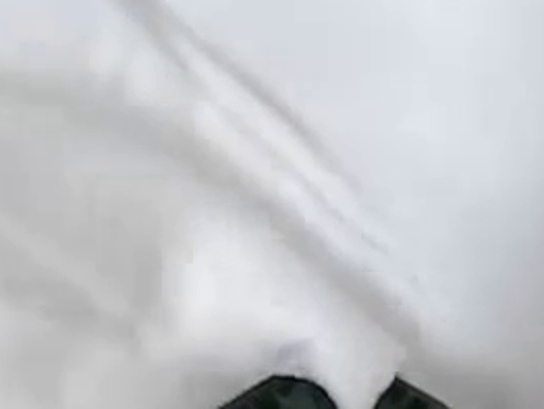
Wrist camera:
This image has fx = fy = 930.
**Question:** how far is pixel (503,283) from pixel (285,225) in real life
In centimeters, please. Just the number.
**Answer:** 3.3

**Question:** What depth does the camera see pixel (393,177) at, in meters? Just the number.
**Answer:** 0.130

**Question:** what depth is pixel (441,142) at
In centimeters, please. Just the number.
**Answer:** 13.0

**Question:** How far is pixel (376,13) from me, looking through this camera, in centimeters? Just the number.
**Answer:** 12.8

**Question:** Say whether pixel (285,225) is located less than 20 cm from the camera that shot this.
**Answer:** yep

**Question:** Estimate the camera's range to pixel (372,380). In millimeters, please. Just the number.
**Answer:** 129

